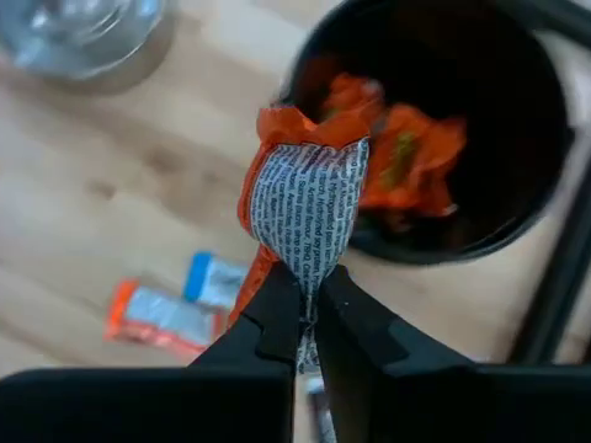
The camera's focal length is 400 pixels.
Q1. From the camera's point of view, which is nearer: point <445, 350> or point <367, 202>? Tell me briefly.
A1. Point <445, 350>, it seems.

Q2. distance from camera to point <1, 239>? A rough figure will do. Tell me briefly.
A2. 282 mm.

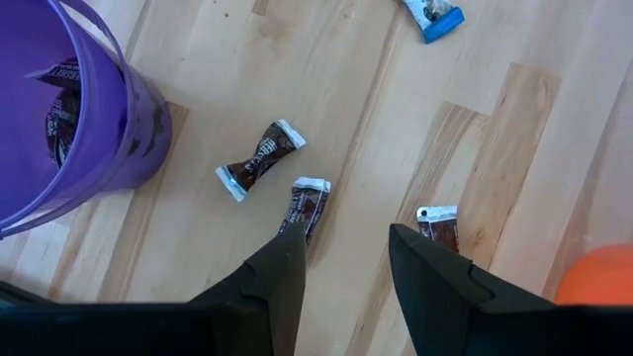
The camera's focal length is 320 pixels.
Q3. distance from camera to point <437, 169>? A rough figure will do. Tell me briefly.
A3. 262 mm.

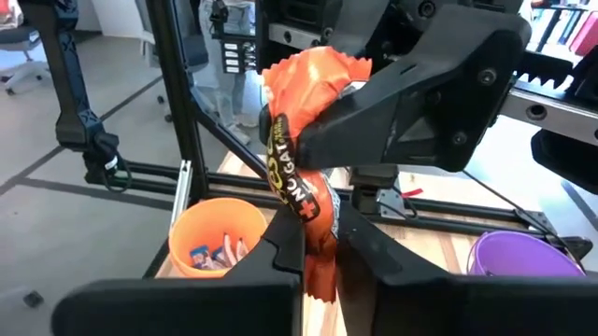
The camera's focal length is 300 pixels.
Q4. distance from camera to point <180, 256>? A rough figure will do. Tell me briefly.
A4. 475 mm.

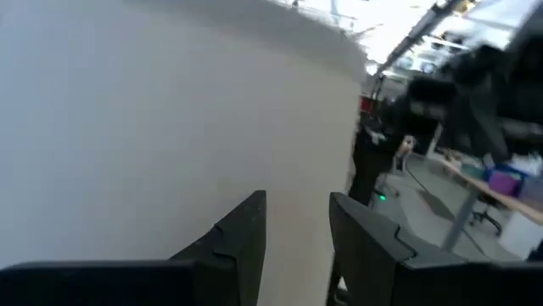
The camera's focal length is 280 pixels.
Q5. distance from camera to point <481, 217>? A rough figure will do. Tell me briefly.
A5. 4240 mm.

